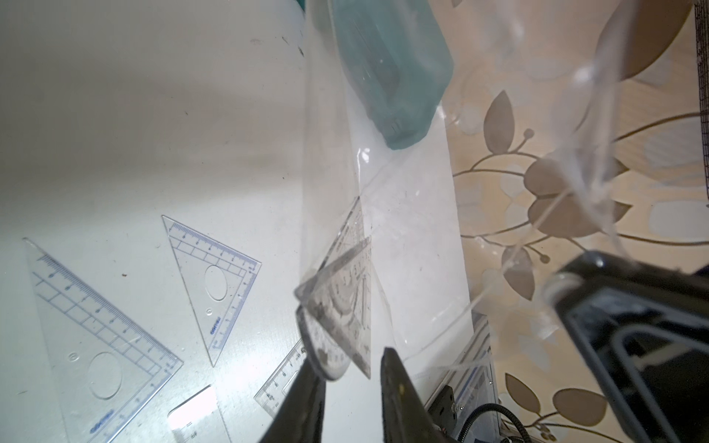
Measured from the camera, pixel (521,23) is 17.2 in away.
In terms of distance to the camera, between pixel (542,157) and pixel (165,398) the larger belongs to pixel (542,157).
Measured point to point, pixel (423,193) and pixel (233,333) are 13.2 in apart.
